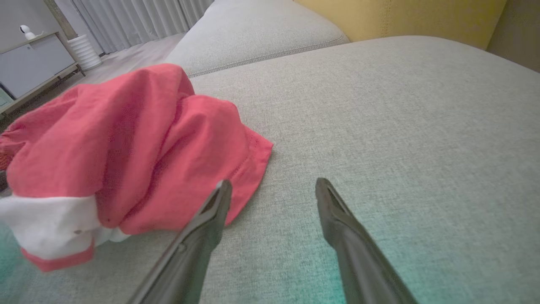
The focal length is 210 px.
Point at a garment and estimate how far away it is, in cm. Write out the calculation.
Pixel: (127, 139)
Opposite edges: (109, 80), (149, 230)
Apparent size = sqrt((149 - 109)^2 + (230 - 80)^2) = 155 px
Physical size ≈ 9.7 cm
Depth = focal length * physical size / apparent size = 210 * 9.7 / 155 = 13.1 cm
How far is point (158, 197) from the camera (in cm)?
12.3
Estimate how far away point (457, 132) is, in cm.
15.7
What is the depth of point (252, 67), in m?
0.34
